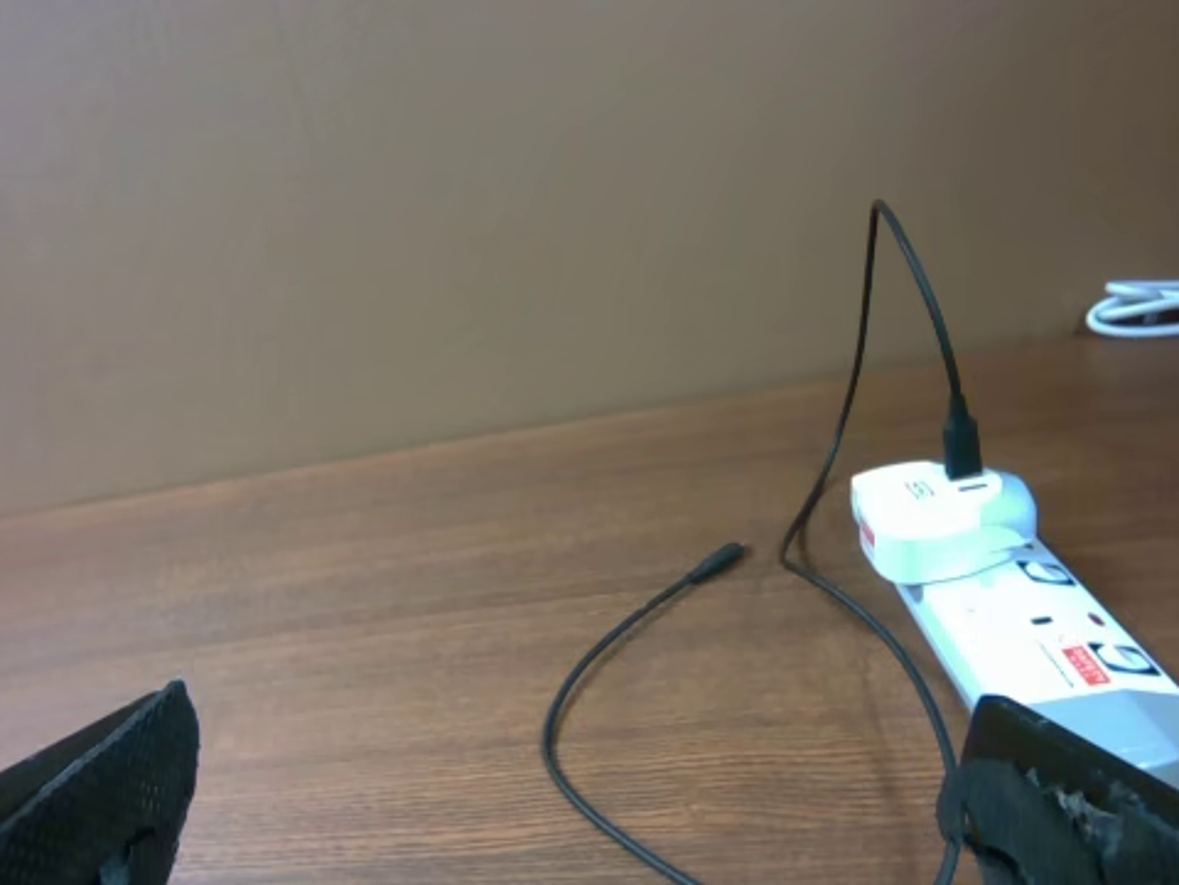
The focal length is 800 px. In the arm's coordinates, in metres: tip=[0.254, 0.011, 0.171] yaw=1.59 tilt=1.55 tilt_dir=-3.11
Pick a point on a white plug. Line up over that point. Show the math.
White plug: pixel (944, 527)
Where the gripper would land: below the image
Gap right in the image ≈ 0.126 m
Gap up in the image ≈ 0.213 m
Image right, in the arm's axes = (cos(yaw), sin(yaw)) = (cos(1.59), sin(1.59)) = (-0.019, 1.000)
Image up, in the arm's axes = (-sin(yaw), cos(yaw)) = (-1.000, -0.019)
Move = gap right × image right + gap up × image up = 0.126 × (-0.019, 1.000) + 0.213 × (-1.000, -0.019) = (-0.215, 0.122) m
Target = tip + move = (0.254, 0.011) + (-0.215, 0.122) = (0.039, 0.133) m
Distance to move = √((-0.215)² + 0.122²) = 0.247 m
Already lined up (within 0.02 m)? 0.247 ≥ 0.02, so no
